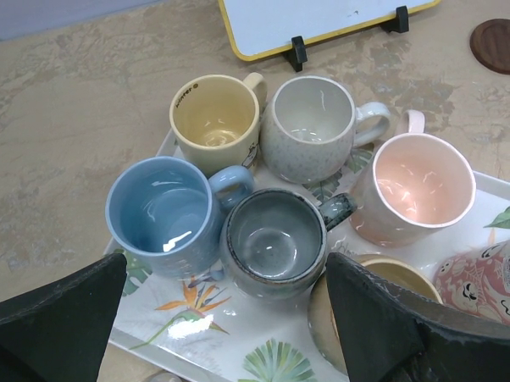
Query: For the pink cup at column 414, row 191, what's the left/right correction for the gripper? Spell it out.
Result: right eighteen centimetres
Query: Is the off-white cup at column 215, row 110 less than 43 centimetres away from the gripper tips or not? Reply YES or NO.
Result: YES
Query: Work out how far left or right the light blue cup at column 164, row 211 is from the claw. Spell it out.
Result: left seven centimetres
